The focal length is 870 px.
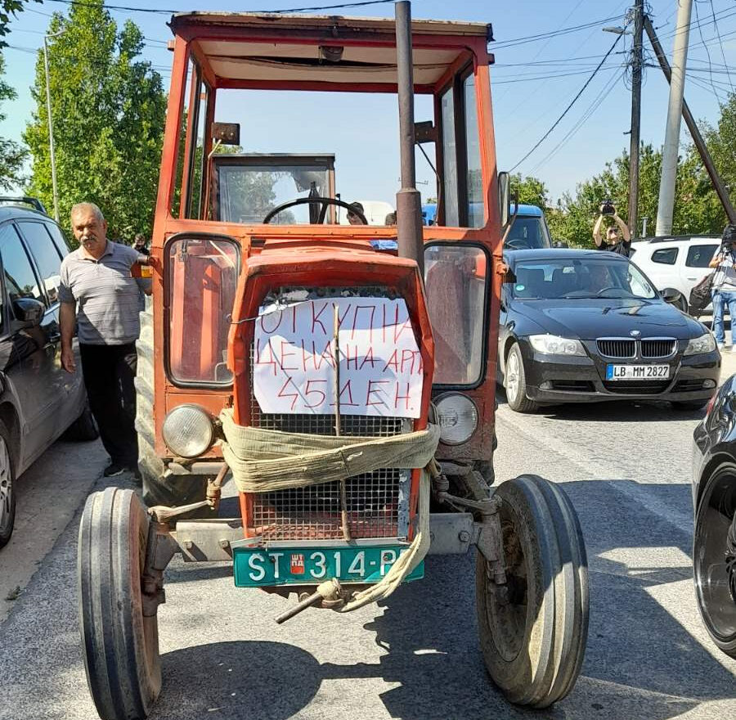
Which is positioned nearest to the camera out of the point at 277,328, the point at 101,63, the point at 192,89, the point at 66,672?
the point at 277,328

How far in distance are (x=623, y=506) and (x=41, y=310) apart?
4.07 m

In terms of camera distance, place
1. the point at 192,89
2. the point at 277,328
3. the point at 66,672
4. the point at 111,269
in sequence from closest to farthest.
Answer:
the point at 277,328 < the point at 66,672 < the point at 192,89 < the point at 111,269

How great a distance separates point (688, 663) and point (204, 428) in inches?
87.8

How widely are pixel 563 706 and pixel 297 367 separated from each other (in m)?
1.67

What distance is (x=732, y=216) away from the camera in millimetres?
21406

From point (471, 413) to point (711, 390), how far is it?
231 inches

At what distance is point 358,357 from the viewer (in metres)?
2.88

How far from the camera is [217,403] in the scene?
3883mm

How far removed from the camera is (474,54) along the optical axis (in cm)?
410

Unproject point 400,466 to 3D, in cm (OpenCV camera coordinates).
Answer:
(11, 36, 297)

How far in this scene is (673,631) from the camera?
3.96m

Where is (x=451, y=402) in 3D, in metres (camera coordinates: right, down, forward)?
(0.35, 0.18, 3.66)

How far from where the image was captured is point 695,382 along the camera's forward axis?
8.64 metres

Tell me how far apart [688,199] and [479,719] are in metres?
36.3

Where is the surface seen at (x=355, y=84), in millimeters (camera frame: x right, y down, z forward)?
(-73, -1579, 5000)

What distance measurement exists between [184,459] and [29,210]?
4.27 m

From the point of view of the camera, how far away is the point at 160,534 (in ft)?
10.6

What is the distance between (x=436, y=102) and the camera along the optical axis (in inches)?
195

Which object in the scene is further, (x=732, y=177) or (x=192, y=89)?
(x=732, y=177)

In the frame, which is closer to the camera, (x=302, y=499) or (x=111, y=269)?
(x=302, y=499)

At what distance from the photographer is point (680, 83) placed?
19.8m

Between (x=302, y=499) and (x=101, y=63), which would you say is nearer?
(x=302, y=499)
